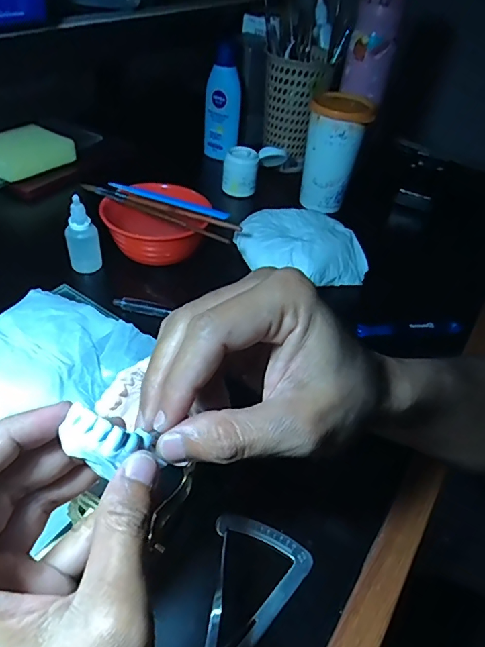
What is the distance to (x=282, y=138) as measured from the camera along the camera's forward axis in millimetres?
672

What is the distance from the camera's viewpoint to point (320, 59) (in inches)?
26.25

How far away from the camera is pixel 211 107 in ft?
2.188

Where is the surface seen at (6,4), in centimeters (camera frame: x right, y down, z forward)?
(-19.7, -26.5, 40.4)

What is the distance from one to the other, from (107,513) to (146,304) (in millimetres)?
286

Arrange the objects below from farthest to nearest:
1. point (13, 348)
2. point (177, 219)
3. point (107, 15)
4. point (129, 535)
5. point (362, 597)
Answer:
point (107, 15) → point (177, 219) → point (13, 348) → point (362, 597) → point (129, 535)

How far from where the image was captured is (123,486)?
0.571 ft

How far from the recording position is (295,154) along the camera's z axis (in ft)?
2.239

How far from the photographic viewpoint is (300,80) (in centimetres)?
61.0

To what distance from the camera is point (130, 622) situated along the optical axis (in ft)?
0.455

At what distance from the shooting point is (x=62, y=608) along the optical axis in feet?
0.478

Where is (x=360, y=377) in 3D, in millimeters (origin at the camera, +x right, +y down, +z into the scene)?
(54, 25, 214)

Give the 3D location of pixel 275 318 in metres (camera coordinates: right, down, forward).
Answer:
(0.014, -0.002, 0.201)

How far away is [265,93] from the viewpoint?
65.6 cm

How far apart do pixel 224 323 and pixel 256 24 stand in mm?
653

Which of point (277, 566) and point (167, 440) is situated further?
point (277, 566)

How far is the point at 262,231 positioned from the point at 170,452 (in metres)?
0.343

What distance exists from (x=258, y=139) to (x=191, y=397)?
0.599m

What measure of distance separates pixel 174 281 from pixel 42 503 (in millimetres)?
356

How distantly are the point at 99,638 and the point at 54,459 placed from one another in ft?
0.236

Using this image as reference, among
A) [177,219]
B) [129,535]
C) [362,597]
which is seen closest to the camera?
[129,535]

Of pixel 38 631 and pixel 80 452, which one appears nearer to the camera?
pixel 38 631

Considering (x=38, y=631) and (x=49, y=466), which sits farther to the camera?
(x=49, y=466)
